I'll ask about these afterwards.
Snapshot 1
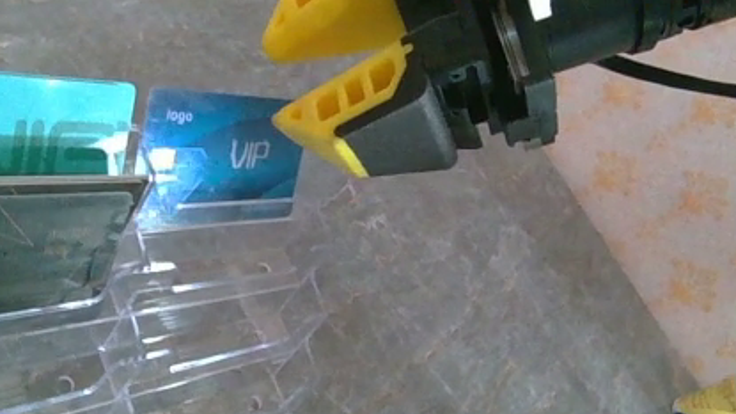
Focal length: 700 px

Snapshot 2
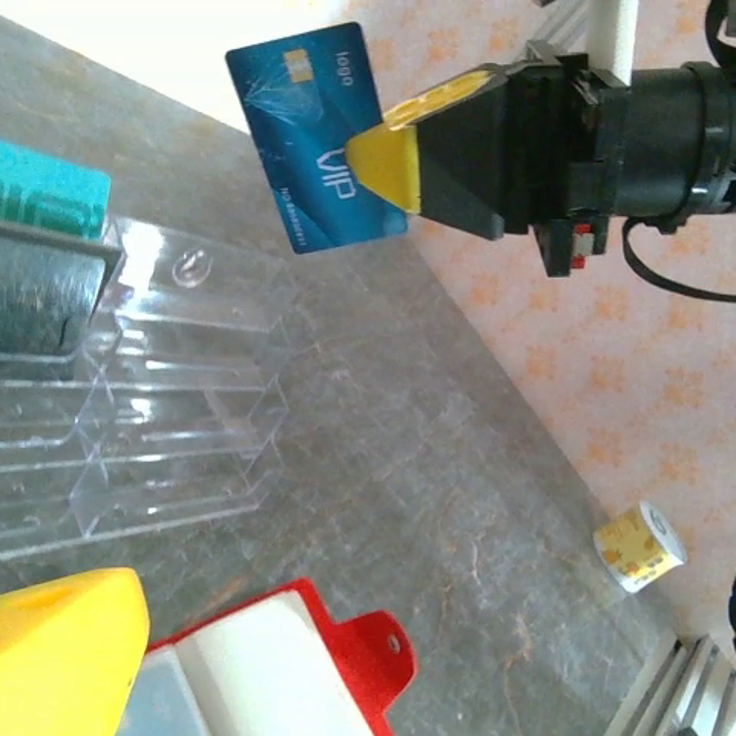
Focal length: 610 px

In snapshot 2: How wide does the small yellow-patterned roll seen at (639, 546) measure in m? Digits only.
0.084

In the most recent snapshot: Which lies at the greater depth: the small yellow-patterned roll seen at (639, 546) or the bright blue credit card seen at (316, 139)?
small yellow-patterned roll

